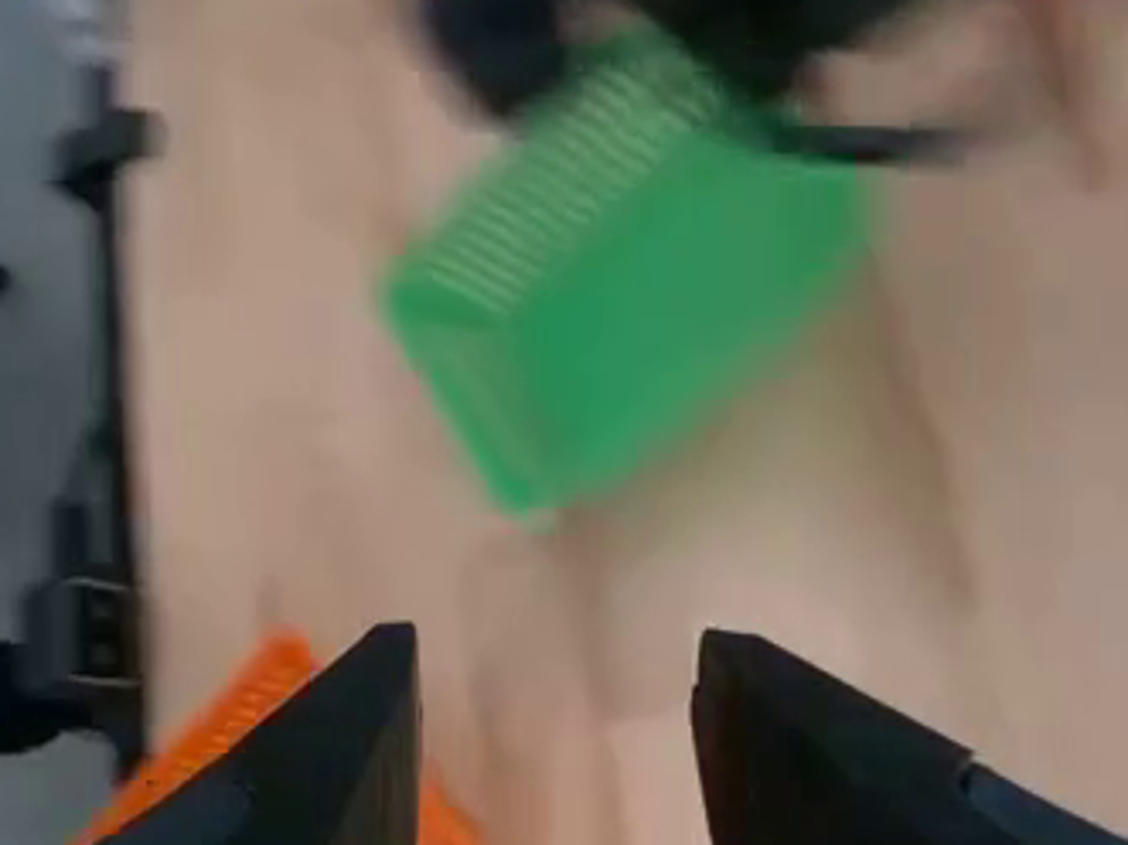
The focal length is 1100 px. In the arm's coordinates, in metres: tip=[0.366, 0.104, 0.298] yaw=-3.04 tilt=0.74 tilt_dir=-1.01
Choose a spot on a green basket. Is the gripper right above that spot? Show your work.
Green basket: pixel (635, 257)
Spot straight below the gripper: (827, 762)
Error right in the image ≈ -0.052 m
Error up in the image ≈ 0.190 m
Image right, in the arm's axes = (cos(yaw), sin(yaw)) = (cos(-3.04), sin(-3.04)) = (-0.995, -0.101)
Image up, in the arm's axes = (-sin(yaw), cos(yaw)) = (0.101, -0.995)
Move = error right × image right + error up × image up = -0.052 × (-0.995, -0.101) + 0.190 × (0.101, -0.995) = (0.071, -0.184) m
Goal = tip + move = (0.366, 0.104) + (0.071, -0.184) = (0.437, -0.080) m
Distance to move = √(0.071² + (-0.184)²) = 0.197 m
Lined up (within 0.02 m)? 0.197 ≥ 0.02, so no
